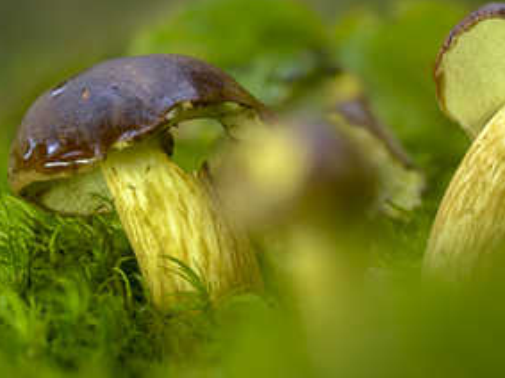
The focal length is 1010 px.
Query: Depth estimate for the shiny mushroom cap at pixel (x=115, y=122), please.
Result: Roughly 275 millimetres.
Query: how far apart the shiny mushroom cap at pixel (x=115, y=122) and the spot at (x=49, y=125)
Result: Roughly 20 millimetres.
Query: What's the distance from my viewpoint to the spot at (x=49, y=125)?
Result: Roughly 280 millimetres.
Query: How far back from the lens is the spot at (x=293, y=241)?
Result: Roughly 277 millimetres.
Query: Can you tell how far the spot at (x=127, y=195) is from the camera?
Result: Roughly 299 millimetres.
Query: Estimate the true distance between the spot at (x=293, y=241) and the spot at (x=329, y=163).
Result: Roughly 26 millimetres.
